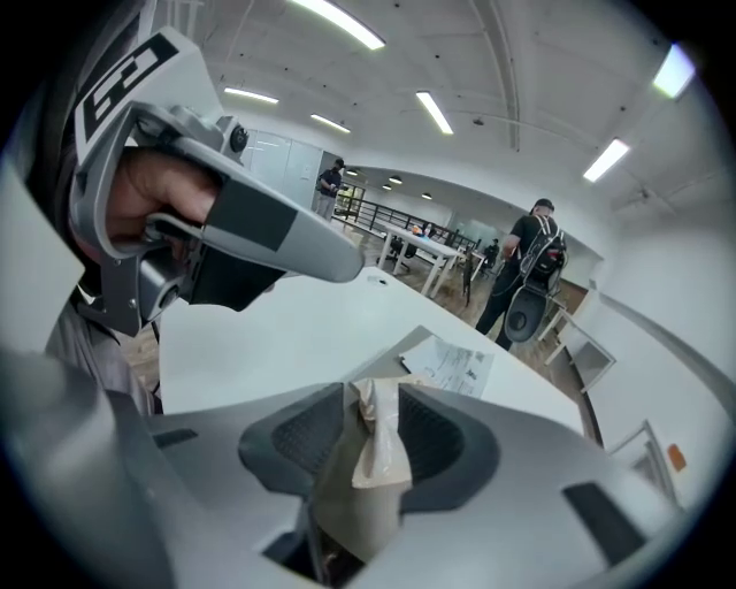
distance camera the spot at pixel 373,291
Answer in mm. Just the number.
449
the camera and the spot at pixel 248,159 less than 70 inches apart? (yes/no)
no
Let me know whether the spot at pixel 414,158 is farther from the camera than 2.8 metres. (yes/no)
yes
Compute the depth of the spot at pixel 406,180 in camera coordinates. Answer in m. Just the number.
4.752
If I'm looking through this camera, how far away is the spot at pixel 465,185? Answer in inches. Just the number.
130.3
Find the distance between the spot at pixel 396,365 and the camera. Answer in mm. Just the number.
174
